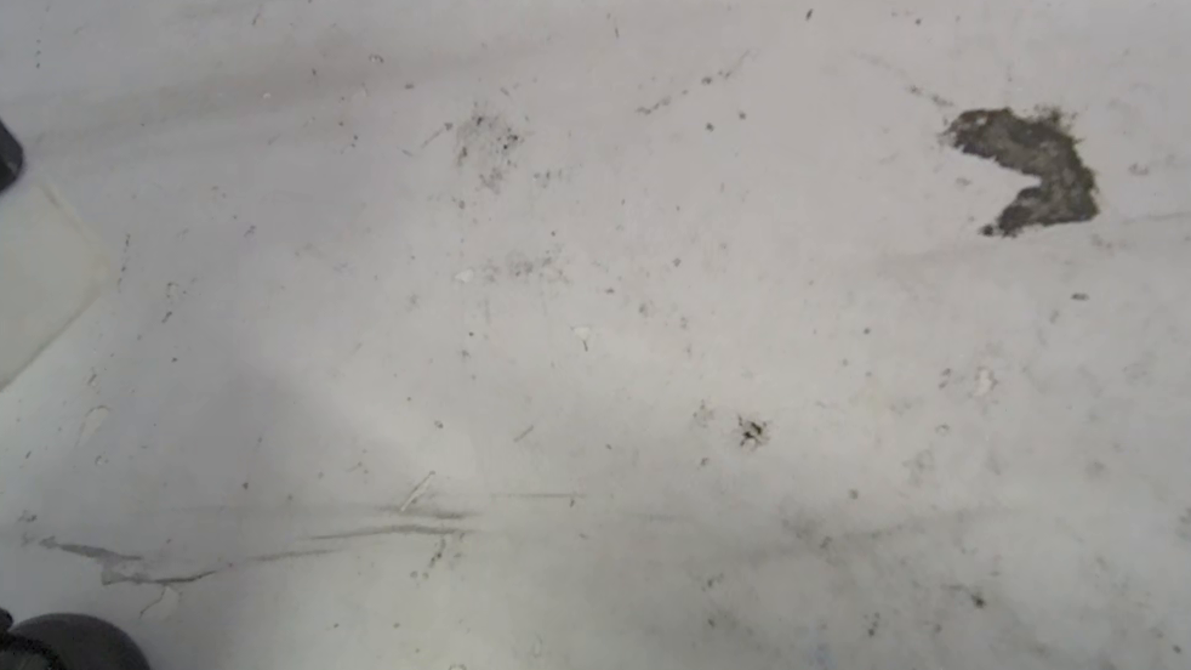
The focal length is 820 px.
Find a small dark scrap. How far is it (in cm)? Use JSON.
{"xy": [1032, 145], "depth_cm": 16.2}
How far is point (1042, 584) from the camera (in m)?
0.136
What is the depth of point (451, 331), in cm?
18.8
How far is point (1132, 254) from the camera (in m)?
0.149
